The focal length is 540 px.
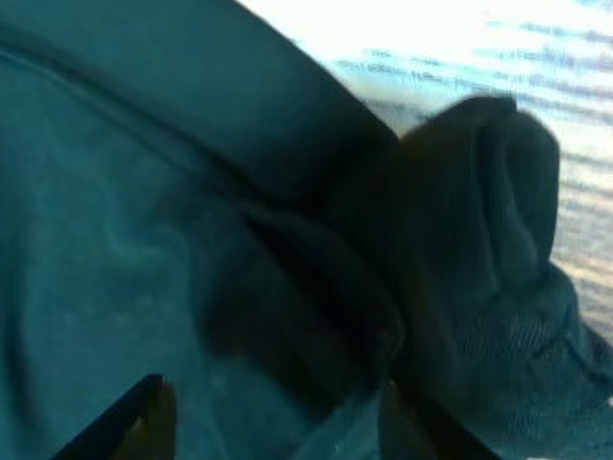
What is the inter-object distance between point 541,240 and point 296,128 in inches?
2.45

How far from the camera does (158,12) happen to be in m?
0.129

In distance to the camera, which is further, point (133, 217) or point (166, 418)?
point (133, 217)

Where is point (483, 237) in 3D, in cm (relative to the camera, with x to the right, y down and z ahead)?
(3.8, 0.1, 11.7)

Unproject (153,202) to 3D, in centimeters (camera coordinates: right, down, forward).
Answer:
(-4.0, -0.7, 13.8)

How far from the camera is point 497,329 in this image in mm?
119

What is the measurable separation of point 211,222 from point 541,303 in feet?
0.260

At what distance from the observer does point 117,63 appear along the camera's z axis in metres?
0.132

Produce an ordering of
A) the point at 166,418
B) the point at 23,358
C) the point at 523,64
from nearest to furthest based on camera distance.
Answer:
the point at 166,418 → the point at 523,64 → the point at 23,358

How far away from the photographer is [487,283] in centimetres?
11.8

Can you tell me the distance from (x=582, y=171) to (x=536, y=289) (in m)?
0.035

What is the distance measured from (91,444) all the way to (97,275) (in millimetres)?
84

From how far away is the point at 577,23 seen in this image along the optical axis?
12.7 centimetres

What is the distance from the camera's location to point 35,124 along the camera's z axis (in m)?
0.135

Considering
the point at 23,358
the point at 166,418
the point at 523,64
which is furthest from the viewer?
the point at 23,358

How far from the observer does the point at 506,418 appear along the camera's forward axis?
0.122 m

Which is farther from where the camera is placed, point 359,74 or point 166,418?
point 359,74

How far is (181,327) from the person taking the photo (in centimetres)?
14.2

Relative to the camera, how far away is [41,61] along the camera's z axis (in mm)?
132

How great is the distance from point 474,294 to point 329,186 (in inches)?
1.66

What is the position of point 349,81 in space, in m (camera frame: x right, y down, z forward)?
(0.011, -0.037, 0.134)

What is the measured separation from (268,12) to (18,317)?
110mm

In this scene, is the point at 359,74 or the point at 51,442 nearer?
the point at 359,74
